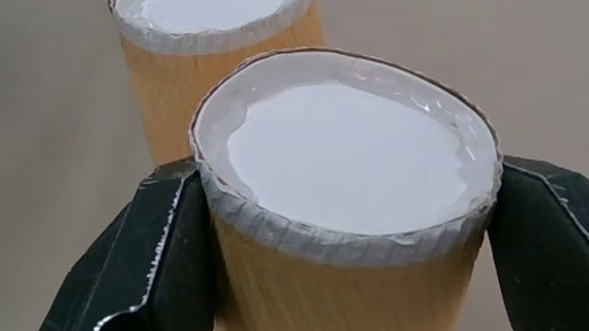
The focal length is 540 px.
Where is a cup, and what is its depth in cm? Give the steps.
Location: (349, 172)
Endpoints: (205, 188), (472, 272)
Span in the image = sqrt((472 - 205)**2 + (272 - 188)**2) = 280 px
Actual span ~ 4.6 cm
Depth = focal length * actual span / span in the image = 540 * 4.6 / 280 = 8.9 cm
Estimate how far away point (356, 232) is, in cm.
7.5
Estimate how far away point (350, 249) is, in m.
0.07
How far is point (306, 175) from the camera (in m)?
0.09
